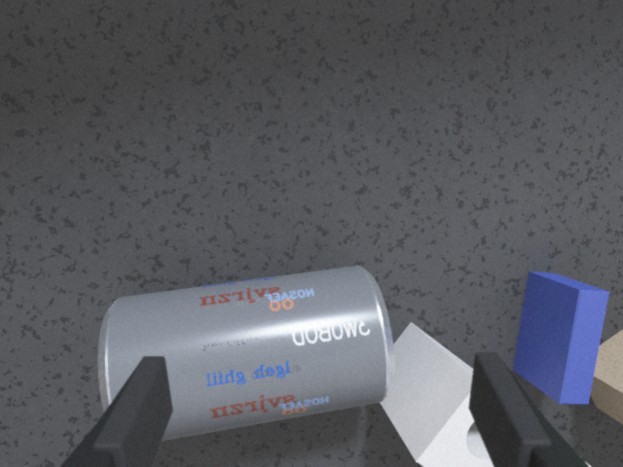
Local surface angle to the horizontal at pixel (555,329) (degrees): 90
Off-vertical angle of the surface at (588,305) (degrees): 90
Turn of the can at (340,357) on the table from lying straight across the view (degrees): 6
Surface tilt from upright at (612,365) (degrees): 0
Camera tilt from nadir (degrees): 12
